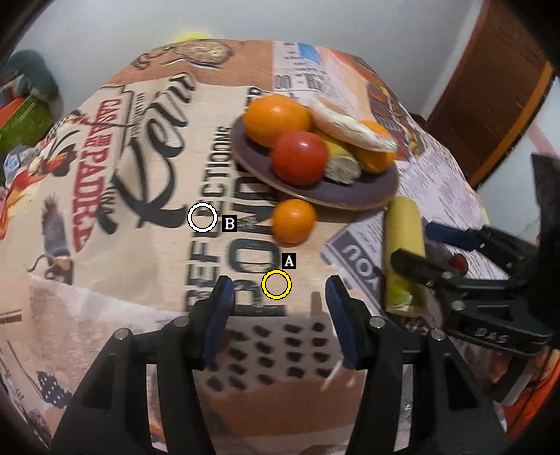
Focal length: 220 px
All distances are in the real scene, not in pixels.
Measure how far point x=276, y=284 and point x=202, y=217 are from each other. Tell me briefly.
Around 7.8cm, point to point.
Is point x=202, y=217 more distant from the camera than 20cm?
no
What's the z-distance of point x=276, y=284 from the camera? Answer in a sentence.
I'd say 14.9cm.
